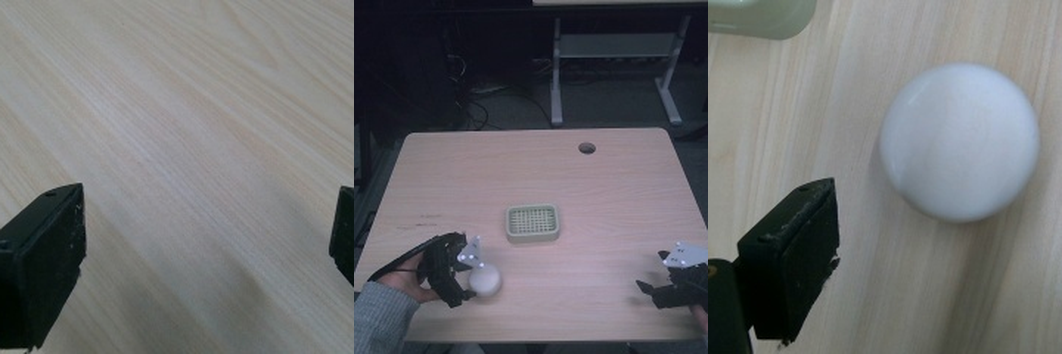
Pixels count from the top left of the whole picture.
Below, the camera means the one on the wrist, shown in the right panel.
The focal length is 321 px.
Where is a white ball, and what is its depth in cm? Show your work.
Position in the image: (959, 142)
Opposite edges: (915, 207), (1003, 76)
Size in pixels = sqrt((1003 - 915)^2 + (207 - 76)^2) = 158 px
Physical size: about 6.2 cm
Depth = focal length * physical size / size in pixels = 321 * 6.2 / 158 = 12.6 cm
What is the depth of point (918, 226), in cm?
16.2
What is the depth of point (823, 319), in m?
0.169
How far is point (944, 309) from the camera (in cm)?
16.0
